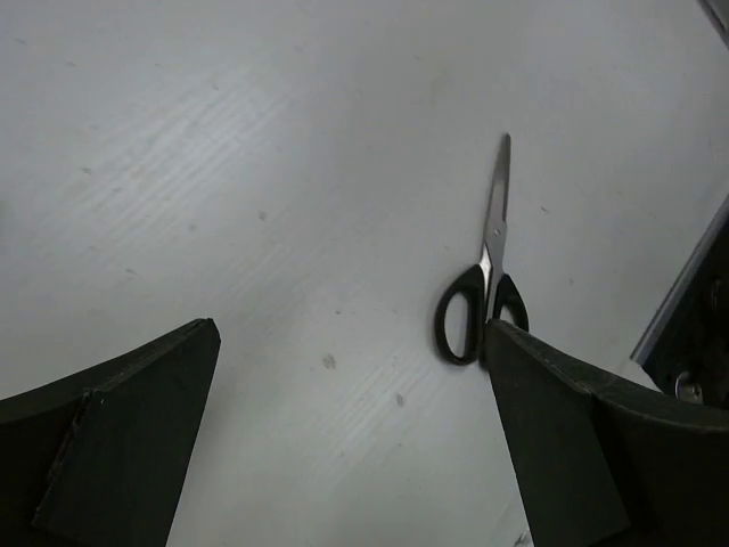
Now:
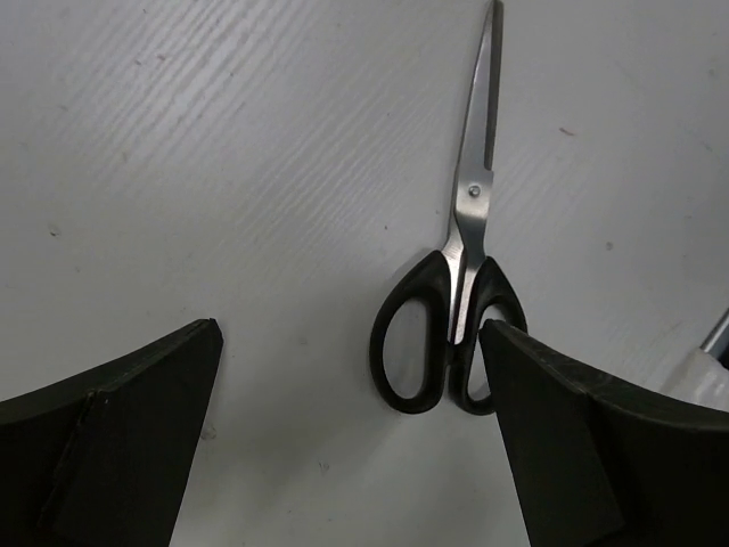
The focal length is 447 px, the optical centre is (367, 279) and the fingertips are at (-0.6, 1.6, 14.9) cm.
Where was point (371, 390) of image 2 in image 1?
[434, 349]
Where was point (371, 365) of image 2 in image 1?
[437, 329]
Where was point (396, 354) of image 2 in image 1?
[451, 326]
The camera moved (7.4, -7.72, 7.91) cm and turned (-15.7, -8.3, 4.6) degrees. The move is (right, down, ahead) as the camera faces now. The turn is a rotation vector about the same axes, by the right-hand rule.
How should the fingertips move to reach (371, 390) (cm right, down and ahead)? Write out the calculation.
Same point in image 1: (434, 349)
Lens distortion: small
Corrected for the turn = (434, 349) rotated by (15.7, 8.3, -4.6) degrees = (503, 217)
Shift in y = 217 - 390 = -173 px
Pixels from centre = 217 - 279 = -62 px
Depth = (focal length · move down - pixels from centre · move ahead) / shift = (447 · (-7.72) - (-62) · 7.91) / (-173) = (-3450.84 - (-490.42)) / (-173) = -2960.42 / (-173) = 17.1 cm
Right of the camera = (x - centre x) · depth / focal length = (371 - 367) · 17.1 / 447 = 0.2 cm
Down from the camera = (y - centre y) · depth / focal length = (390 - 279) · 17.1 / 447 = 4.2 cm
From the fingertips = (right, down, depth) - fingertips = (0.2, 4.2, 17.1) - (-0.6, 1.6, 14.9) = (0.8, 2.6, 2.2) cm
Between the fingers? no
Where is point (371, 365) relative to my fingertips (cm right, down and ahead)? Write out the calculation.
Same point in image 1: (437, 329)
Lens distortion: small
Corrected for the turn = (437, 329) rotated by (15.7, 8.3, -4.6) degrees = (506, 196)
Shift in y = 196 - 365 = -169 px
Pixels from centre = 196 - 279 = -83 px
Depth = (focal length · move down - pixels from centre · move ahead) / shift = (447 · (-7.72) - (-83) · 7.91) / (-169) = (-3450.84 - (-656.53)) / (-169) = -2794.31 / (-169) = 16.5 cm
Right of the camera = (x - centre x) · depth / focal length = (371 - 367) · 16.5 / 447 = 0.1 cm
Down from the camera = (y - centre y) · depth / focal length = (365 - 279) · 16.5 / 447 = 3.2 cm
From the fingertips = (right, down, depth) - fingertips = (0.1, 3.2, 16.5) - (-0.6, 1.6, 14.9) = (0.7, 1.6, 1.6) cm
Between the fingers? no
